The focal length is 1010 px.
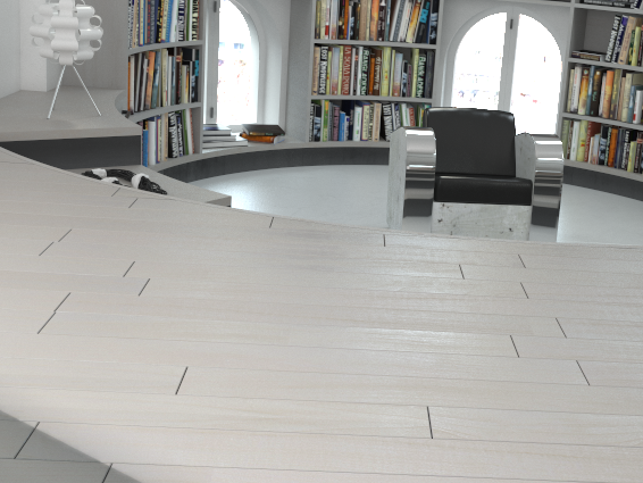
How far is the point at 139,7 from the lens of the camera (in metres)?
5.71

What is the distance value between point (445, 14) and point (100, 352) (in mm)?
5832

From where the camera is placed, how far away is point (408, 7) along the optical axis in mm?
7111

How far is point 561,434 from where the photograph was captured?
1824 mm

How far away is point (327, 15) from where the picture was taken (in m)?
7.00

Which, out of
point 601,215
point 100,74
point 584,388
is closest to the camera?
point 584,388

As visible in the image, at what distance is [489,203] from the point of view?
510 cm

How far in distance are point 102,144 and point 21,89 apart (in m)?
1.11

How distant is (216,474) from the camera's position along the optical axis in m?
1.65

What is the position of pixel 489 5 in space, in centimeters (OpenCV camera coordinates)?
(125, -176, 737)

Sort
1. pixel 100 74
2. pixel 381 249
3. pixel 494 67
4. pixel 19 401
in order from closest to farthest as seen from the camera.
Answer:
pixel 19 401, pixel 381 249, pixel 100 74, pixel 494 67

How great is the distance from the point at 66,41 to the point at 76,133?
43cm

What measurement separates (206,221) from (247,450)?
1442 millimetres

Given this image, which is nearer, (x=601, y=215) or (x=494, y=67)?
(x=601, y=215)

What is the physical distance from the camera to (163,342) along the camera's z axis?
85.4 inches

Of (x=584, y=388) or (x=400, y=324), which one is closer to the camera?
(x=584, y=388)

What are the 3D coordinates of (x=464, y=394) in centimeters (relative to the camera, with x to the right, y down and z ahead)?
(28, 30, 197)

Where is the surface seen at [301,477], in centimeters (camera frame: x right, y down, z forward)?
(-3, 38, 165)

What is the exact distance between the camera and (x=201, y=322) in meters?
2.29

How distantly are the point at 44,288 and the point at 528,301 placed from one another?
1173 millimetres

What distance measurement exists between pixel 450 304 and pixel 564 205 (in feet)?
13.9

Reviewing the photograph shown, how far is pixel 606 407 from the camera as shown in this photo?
6.37 feet
